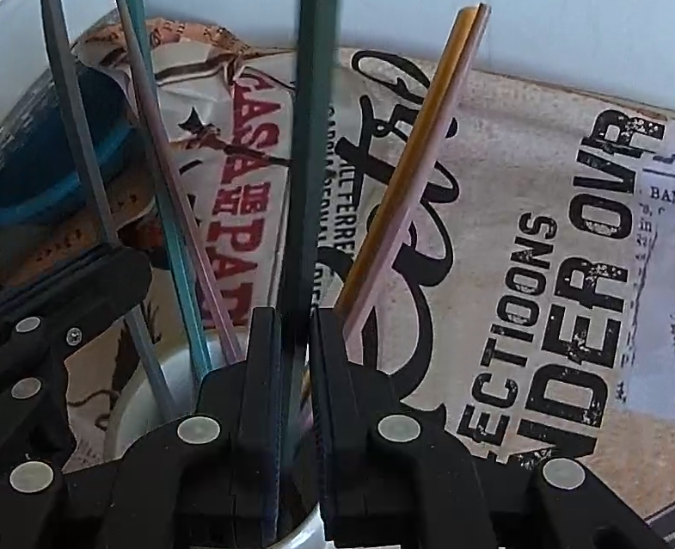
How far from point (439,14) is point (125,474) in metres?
0.288 m.

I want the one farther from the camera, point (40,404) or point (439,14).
Point (439,14).

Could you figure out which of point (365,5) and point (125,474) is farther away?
Point (365,5).

